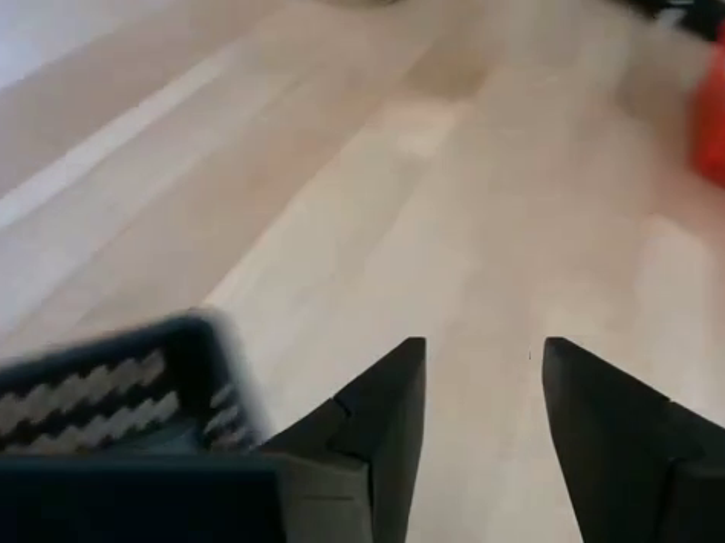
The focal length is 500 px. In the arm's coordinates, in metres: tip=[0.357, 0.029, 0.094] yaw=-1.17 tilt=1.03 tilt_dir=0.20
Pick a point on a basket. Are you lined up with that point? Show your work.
Basket: pixel (89, 393)
Spot straight below the gripper: (380, 476)
Error right in the picture ≈ -0.093 m
Error up in the picture ≈ 0.004 m
Picture right, in the arm's axes = (cos(yaw), sin(yaw)) = (cos(-1.17), sin(-1.17)) = (0.390, -0.921)
Picture up, in the arm's axes = (-sin(yaw), cos(yaw)) = (0.921, 0.390)
Move = error right × picture right + error up × picture up = -0.093 × (0.390, -0.921) + 0.004 × (0.921, 0.390) = (-0.033, 0.087) m
Target = tip + move = (0.357, 0.029) + (-0.033, 0.087) = (0.324, 0.116) m
Distance to move = √((-0.033)² + 0.087²) = 0.093 m
Lined up (within 0.02 m)? 0.093 ≥ 0.02, so no
